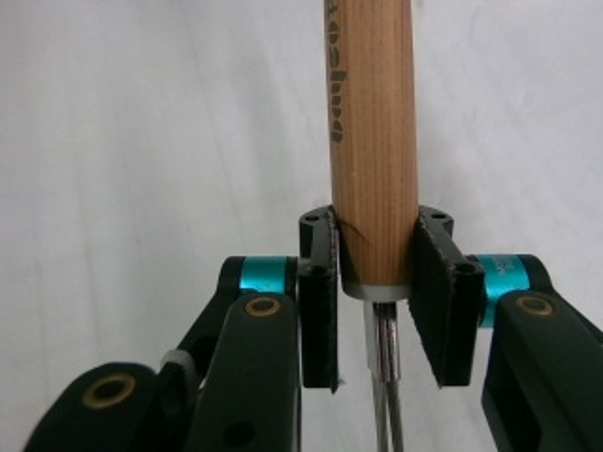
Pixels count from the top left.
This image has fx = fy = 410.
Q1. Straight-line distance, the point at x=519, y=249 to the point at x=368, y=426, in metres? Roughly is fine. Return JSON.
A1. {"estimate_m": 0.10}

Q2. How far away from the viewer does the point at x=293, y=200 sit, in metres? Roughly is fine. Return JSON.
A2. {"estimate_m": 0.20}

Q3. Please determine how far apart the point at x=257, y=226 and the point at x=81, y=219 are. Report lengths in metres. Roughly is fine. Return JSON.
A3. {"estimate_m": 0.08}

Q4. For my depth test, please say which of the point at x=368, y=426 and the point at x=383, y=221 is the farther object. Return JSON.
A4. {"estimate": "point at x=368, y=426"}

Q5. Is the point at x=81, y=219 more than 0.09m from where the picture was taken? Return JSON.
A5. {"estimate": true}

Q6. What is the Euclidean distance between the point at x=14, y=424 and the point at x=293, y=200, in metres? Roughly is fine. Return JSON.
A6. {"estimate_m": 0.15}

